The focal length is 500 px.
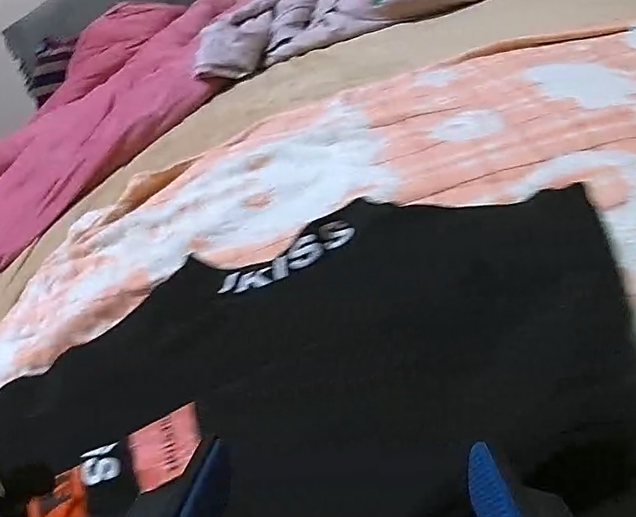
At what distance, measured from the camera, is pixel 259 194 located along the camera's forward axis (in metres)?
0.449

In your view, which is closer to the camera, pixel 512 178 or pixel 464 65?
pixel 512 178

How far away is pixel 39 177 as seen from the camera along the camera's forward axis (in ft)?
2.834

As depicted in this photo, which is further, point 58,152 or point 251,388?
point 58,152

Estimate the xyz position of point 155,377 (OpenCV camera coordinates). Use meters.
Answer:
(-0.102, 0.072, 0.293)

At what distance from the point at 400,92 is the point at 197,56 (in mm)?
585

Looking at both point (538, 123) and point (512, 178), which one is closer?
point (512, 178)

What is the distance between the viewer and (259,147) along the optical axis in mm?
549

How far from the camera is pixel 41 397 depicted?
0.330 meters

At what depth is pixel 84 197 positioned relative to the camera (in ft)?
2.794

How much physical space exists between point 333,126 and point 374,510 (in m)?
0.413

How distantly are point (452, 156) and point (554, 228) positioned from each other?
145 mm

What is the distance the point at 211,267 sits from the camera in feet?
1.169

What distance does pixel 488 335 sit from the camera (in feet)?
0.697

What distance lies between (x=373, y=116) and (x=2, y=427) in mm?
447

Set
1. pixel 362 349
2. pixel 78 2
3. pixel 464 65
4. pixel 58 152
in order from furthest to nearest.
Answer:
pixel 78 2
pixel 58 152
pixel 464 65
pixel 362 349

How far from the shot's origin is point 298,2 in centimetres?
96.6

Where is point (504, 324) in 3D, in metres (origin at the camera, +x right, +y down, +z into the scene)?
(0.084, 0.029, 0.212)

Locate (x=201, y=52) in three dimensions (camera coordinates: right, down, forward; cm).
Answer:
(-24.0, -42.7, 94.7)

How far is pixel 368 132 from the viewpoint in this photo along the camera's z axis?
18.45 inches

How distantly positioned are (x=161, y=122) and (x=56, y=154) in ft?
0.735

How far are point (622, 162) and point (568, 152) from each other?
43 millimetres

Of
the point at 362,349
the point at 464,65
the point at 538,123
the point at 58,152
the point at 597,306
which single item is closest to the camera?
the point at 597,306
